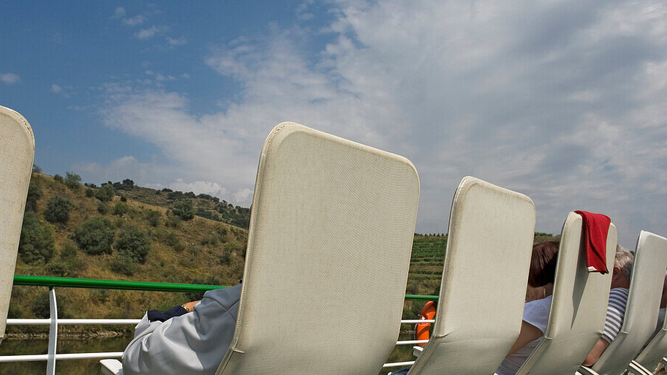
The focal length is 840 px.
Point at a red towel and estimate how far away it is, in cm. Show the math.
Position in the image: (595, 240)
Opposite edges: (594, 213), (597, 271)
Apparent size = √((597 − 594)² + (271 − 213)²) = 58 px
Real size ≈ 27.0 cm
Distance from the camera = focal length × real size / apparent size = 840 × 27.0 / 58 = 391.0 cm
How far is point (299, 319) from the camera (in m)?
2.71
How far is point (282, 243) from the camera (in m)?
2.65
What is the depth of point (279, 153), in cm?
260.3
